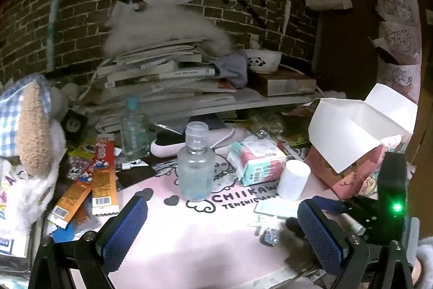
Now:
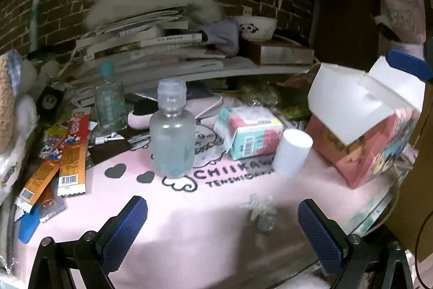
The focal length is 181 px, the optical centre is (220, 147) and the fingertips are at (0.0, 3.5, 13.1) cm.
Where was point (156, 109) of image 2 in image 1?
[177, 142]
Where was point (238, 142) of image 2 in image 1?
[248, 172]
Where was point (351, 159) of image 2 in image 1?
[345, 182]
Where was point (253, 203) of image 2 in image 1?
[261, 221]
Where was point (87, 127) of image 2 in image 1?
[113, 153]
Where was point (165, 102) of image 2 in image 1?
[192, 143]
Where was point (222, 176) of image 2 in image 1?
[235, 200]
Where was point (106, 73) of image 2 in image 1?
[133, 107]
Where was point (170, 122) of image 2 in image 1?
[195, 158]
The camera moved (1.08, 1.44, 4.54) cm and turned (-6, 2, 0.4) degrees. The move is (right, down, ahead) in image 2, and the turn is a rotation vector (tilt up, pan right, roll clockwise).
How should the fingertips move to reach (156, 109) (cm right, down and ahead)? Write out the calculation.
Match in image 1: (177, 142)
Lens distortion: too large to triangulate
Depth ≈ 26.3 cm
Right of the camera ≈ -9.9 cm
Down from the camera ≈ -5.9 cm
Offset = (right, down, depth) - fingertips = (-9.9, -5.9, 26.3) - (0.0, 3.5, 13.1) = (-9.9, -9.4, 13.2) cm
Between the fingers? no
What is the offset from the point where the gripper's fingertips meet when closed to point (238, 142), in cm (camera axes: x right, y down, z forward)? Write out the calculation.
Match in image 1: (248, 172)
Lens distortion: small
Without the rotation = (248, 172) rotated by (6, -2, -0.4) degrees = (241, 153)
Shift in y = 153 - 142 = 11 px
Pixels from centre = 153 - 147 = 6 px
Depth = (focal length * move down - pixels from centre * move ahead) / shift = (181 * 1.44 - 6 * 4.54) / 11 = (260.64 - 27.24) / 11 = 233.4 / 11 = 21.2 cm
Right of the camera = (x - centre x) * depth / focal length = (238 - 220) * 21.2 / 181 = 2.1 cm
Down from the camera = (y - centre y) * depth / focal length = (142 - 147) * 21.2 / 181 = -0.6 cm
Offset = (right, down, depth) - fingertips = (2.1, -0.6, 21.2) - (0.0, 3.5, 13.1) = (2.1, -4.1, 8.1) cm
Between the fingers? no
